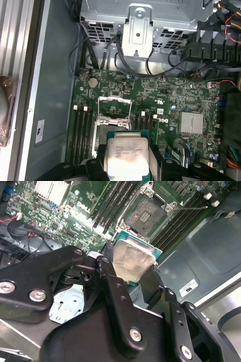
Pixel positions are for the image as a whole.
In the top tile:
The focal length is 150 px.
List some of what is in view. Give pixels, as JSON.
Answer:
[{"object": "cpu cover", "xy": [115, 98]}]

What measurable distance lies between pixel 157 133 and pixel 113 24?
0.220m

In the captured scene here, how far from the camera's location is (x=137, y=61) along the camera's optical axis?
1.092ft

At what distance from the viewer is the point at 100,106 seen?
31.3cm

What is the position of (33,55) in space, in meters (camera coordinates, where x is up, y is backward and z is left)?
(0.042, -0.169, 0.098)

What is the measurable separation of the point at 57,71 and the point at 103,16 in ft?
0.381

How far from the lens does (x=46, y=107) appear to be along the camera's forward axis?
0.707ft

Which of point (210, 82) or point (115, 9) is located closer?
point (115, 9)

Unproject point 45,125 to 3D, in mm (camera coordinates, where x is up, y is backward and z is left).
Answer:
(-48, -216, 108)

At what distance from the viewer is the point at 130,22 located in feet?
0.788

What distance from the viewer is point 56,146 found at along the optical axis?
0.858ft

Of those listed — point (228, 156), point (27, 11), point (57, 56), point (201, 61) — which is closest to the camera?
point (57, 56)

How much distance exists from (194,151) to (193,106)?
0.300 feet

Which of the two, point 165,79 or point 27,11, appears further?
point 27,11

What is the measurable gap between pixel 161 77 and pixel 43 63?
0.221 meters

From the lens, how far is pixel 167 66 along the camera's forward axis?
0.330m

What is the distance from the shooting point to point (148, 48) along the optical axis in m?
0.237

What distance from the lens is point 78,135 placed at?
307 mm
